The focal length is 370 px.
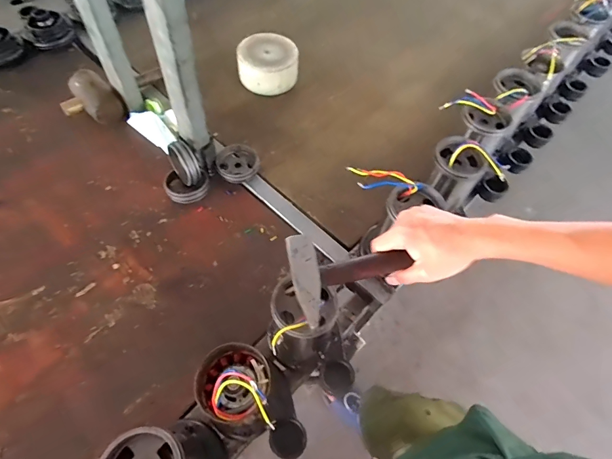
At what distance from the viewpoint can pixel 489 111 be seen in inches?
27.00

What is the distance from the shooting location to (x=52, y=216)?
0.762 metres

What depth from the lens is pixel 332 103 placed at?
96.8 cm

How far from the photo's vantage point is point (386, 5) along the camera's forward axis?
48.48 inches

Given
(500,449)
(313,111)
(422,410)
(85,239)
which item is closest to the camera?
(500,449)

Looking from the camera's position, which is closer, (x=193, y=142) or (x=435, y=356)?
(x=193, y=142)

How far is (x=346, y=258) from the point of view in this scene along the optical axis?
735mm

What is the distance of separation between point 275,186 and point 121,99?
0.424 meters

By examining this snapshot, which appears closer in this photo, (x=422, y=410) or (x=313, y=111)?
(x=422, y=410)

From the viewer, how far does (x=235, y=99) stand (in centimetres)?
94.2

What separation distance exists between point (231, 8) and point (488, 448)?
1.238m

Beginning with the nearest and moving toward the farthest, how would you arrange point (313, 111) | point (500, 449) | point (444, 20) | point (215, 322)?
point (500, 449) → point (215, 322) → point (313, 111) → point (444, 20)

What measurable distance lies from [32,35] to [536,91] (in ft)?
4.070

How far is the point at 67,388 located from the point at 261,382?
0.351m

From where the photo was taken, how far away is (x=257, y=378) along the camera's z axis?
0.486 metres

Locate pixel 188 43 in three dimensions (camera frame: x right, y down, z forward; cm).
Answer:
(-18.1, -28.7, 57.5)

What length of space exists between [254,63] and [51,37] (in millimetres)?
579

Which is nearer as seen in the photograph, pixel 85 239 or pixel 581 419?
pixel 85 239

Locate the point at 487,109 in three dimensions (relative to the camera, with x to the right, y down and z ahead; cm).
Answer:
(33.5, -22.2, 68.5)

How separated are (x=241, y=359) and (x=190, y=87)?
453 mm

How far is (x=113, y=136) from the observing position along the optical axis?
862 mm

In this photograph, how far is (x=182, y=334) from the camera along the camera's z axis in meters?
0.658

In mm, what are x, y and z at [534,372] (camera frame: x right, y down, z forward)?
(934, 585, 1519)
